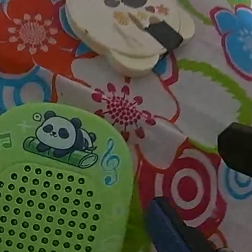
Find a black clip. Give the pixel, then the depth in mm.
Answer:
[165,34], 153 mm

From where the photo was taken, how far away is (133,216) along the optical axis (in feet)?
0.403

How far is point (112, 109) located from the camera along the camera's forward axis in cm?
13.4

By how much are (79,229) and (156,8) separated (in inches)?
5.23

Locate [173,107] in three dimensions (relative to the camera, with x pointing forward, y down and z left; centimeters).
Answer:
(14.7, -1.0, -2.6)

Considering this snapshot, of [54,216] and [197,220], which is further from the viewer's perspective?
[197,220]

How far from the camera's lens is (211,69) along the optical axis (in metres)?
0.165

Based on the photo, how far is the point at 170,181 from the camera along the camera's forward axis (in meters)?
0.134

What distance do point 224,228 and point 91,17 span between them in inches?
5.42

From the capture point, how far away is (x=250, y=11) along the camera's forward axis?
0.206m

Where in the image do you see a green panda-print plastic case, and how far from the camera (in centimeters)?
(48, 204), 10.5 centimeters

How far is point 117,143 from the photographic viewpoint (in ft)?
0.406

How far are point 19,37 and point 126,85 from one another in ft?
0.209

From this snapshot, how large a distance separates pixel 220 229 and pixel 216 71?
0.094m

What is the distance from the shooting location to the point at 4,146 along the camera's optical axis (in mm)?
106

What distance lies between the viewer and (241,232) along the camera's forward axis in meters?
0.139

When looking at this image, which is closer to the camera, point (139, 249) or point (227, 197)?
point (139, 249)

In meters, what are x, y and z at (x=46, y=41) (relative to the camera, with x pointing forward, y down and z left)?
(0.137, -0.046, 0.042)

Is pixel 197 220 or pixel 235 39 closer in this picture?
pixel 197 220
